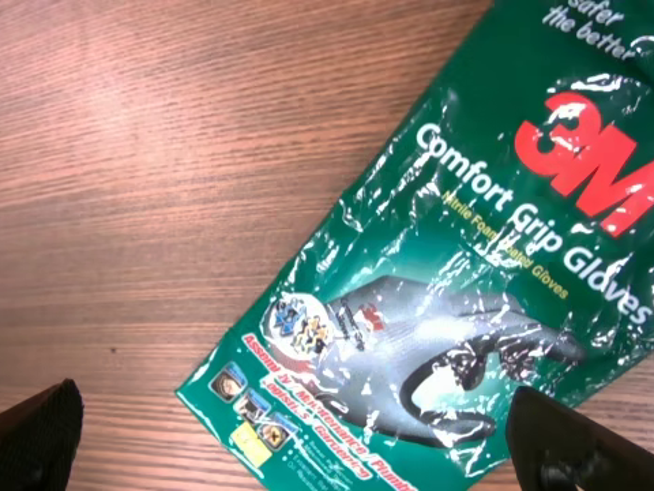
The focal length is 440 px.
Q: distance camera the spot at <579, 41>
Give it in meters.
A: about 0.162 meters
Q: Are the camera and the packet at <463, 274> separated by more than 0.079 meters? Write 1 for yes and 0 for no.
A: 1
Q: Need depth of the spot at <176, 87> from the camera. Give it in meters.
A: about 0.219 meters
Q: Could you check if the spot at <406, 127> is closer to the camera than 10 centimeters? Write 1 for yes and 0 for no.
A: 0
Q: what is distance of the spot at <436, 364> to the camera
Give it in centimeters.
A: about 20.0 centimeters
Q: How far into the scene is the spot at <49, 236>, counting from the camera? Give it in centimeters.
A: about 25.5 centimeters
